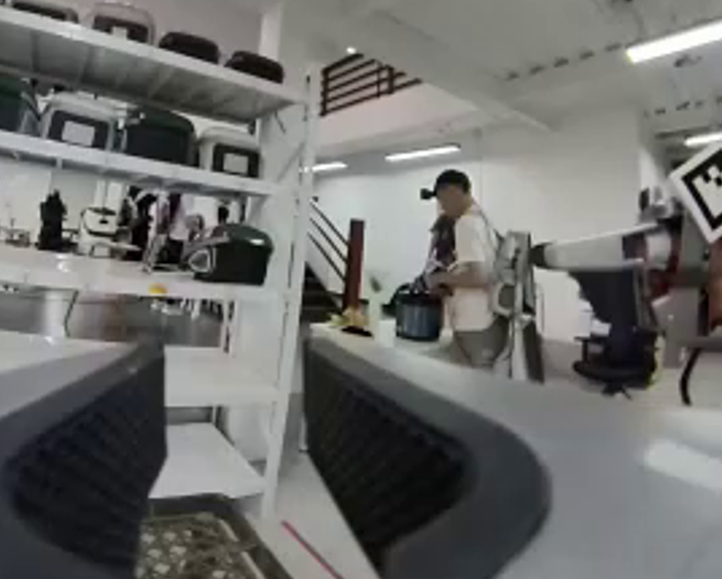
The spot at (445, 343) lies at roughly 89 inches from the camera.
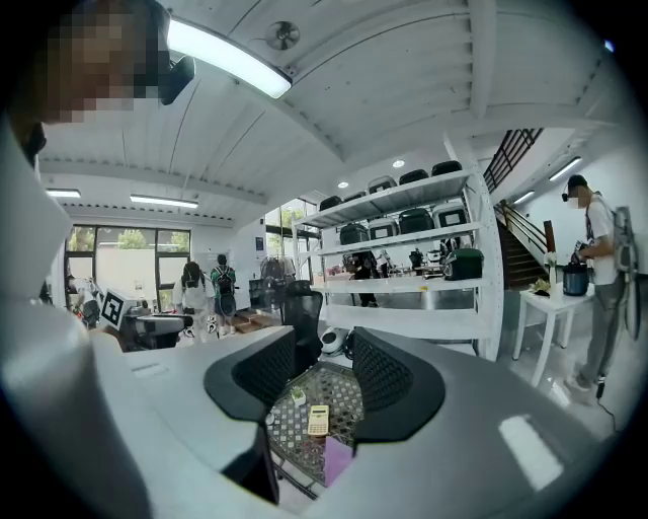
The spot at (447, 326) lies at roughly 41 inches from the camera.
